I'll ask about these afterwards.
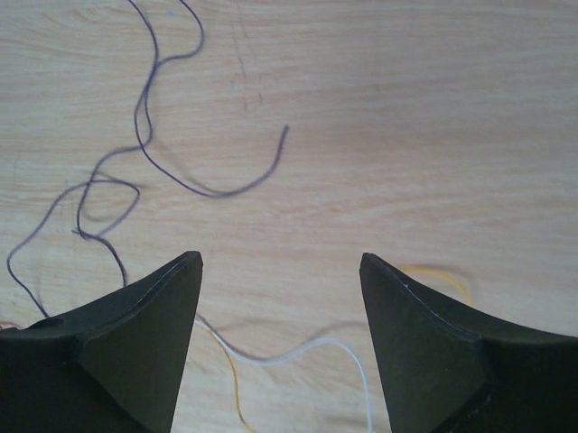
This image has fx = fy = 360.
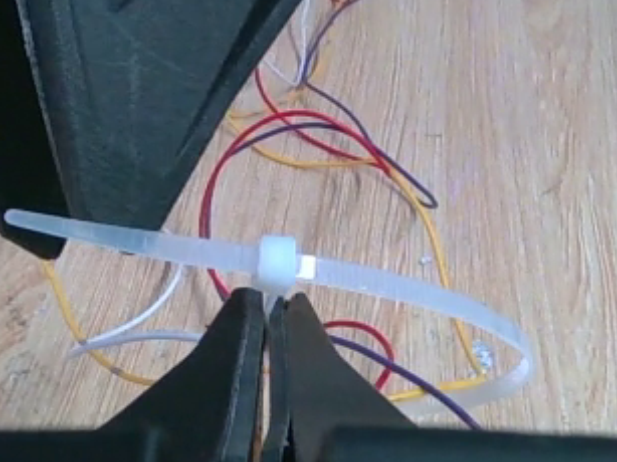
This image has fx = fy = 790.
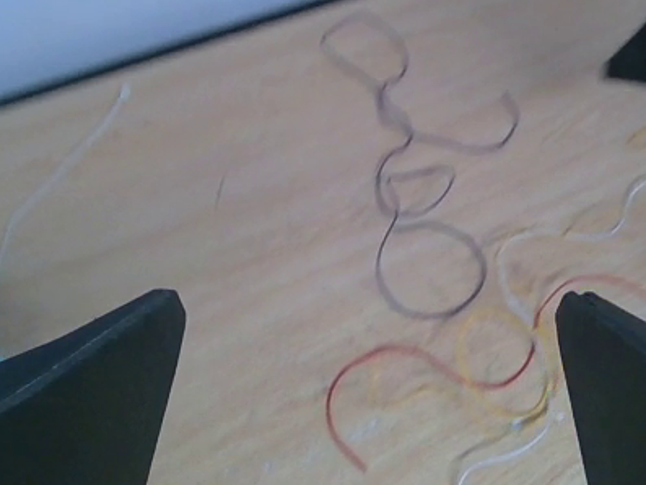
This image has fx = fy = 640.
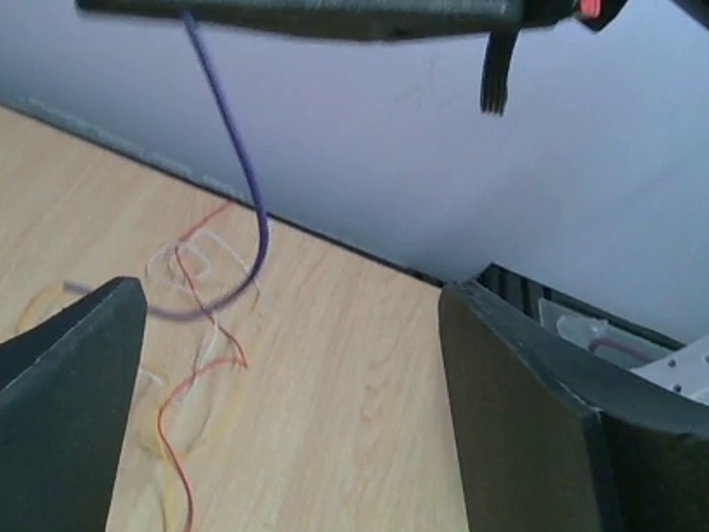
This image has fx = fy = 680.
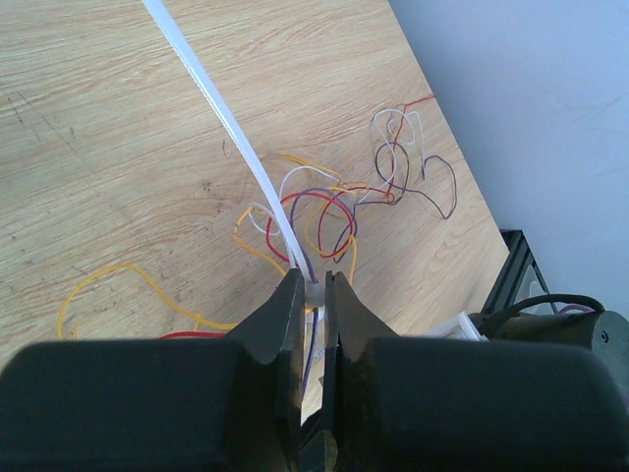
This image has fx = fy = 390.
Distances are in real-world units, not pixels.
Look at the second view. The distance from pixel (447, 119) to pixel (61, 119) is 0.277 metres.
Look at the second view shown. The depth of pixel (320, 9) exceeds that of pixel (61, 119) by 0.303 metres.
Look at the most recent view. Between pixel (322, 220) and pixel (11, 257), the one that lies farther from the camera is pixel (322, 220).
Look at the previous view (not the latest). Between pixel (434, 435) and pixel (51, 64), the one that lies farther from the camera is pixel (51, 64).
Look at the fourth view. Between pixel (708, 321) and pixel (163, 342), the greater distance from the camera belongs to pixel (708, 321).
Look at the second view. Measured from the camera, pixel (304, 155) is 0.343 metres away.
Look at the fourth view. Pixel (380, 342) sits 0.664 metres from the camera.
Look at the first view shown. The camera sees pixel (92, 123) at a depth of 0.308 metres.
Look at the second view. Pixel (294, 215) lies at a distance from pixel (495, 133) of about 0.109 metres.
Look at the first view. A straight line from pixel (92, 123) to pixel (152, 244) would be 0.123 metres long.
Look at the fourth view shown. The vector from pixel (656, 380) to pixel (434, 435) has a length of 0.196 metres.
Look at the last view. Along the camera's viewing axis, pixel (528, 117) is 0.623 metres out.
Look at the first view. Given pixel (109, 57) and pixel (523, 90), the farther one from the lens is pixel (109, 57).
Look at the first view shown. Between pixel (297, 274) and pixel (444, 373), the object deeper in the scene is pixel (297, 274).
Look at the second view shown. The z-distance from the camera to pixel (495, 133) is 0.365 metres.
